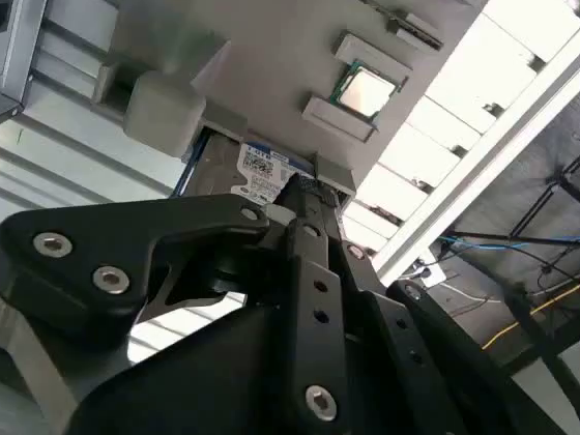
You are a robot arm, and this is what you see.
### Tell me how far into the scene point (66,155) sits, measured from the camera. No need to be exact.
342 mm or so.

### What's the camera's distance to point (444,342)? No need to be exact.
Maybe 105 mm.

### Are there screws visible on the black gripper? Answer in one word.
Yes

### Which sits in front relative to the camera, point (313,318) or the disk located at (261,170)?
The closer one is point (313,318).

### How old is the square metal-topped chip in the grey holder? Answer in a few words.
Can't tell from the photo.

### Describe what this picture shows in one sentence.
A black robotic gripper reaches towards a labelled hard drive held in a grey fixture, with a processor chip in another holder nearby and cables off to the right.

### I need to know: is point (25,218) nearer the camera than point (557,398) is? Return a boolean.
true

